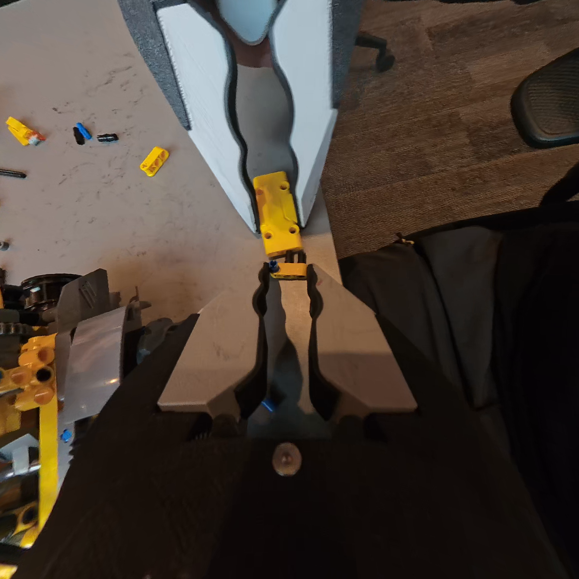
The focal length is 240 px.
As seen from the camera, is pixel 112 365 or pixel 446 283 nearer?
pixel 112 365

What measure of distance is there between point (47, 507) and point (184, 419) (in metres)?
0.086

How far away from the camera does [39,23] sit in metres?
0.257

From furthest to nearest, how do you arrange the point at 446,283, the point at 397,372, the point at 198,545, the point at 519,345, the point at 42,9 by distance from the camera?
the point at 42,9, the point at 446,283, the point at 519,345, the point at 397,372, the point at 198,545

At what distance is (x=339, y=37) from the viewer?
0.101 meters

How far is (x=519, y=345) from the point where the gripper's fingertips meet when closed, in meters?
0.184

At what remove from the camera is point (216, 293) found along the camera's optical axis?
16.1 centimetres

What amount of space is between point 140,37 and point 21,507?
0.197 metres

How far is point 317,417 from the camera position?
0.135 metres

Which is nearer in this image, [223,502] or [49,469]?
[223,502]

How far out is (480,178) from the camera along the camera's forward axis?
2.789 feet

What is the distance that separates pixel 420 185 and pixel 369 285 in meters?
0.809

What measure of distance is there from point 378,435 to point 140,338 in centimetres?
11.7

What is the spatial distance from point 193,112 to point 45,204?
0.575 feet

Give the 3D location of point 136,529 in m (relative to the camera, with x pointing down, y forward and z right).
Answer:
(0.040, 0.041, -0.026)

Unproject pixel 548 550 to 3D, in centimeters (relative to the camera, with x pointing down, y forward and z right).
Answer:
(18.0, 16.8, 17.9)

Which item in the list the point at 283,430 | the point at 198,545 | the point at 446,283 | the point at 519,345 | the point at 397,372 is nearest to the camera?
the point at 198,545

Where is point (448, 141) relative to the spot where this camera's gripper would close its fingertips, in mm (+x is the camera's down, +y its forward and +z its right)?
(-532, 744, 586)

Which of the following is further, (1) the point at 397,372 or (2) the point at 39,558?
(1) the point at 397,372

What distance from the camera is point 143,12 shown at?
97 millimetres

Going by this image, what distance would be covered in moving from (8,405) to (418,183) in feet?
3.478

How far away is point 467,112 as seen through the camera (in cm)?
91.1

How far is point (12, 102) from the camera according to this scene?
0.769 ft

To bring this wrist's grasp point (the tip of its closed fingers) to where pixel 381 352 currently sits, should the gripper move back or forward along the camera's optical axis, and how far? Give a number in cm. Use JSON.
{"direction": "back", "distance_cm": 7.4}

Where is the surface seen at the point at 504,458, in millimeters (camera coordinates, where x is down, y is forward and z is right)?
(127, 183, 162)

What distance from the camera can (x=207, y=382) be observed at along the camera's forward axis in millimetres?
69

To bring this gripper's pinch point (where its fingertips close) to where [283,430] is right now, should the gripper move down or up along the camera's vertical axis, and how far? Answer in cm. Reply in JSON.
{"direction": "down", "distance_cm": 9.4}
